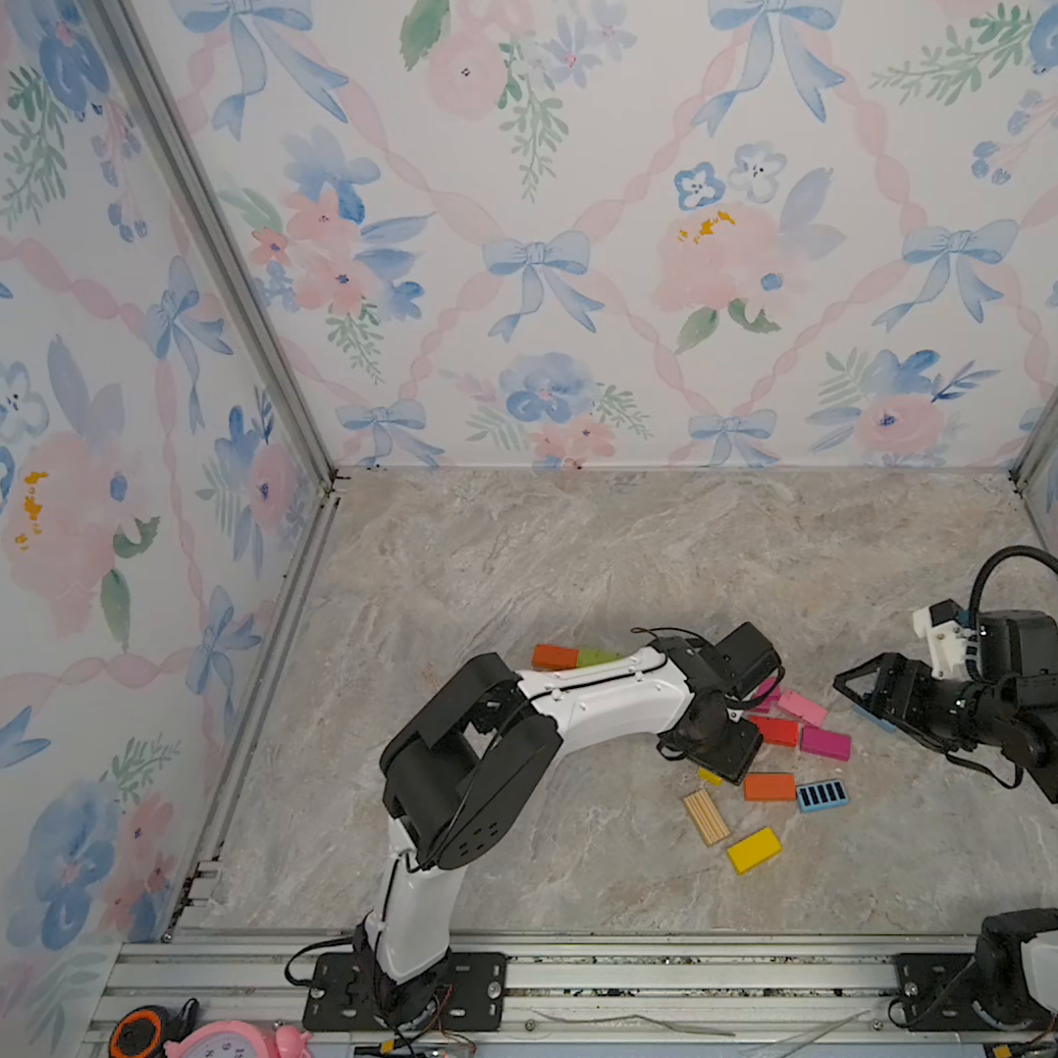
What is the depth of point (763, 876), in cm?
83.6
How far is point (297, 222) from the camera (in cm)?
93.5
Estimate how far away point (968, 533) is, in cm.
116.0
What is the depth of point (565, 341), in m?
1.086
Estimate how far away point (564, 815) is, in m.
0.878
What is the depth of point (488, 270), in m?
0.997
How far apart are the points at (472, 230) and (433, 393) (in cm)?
28.1
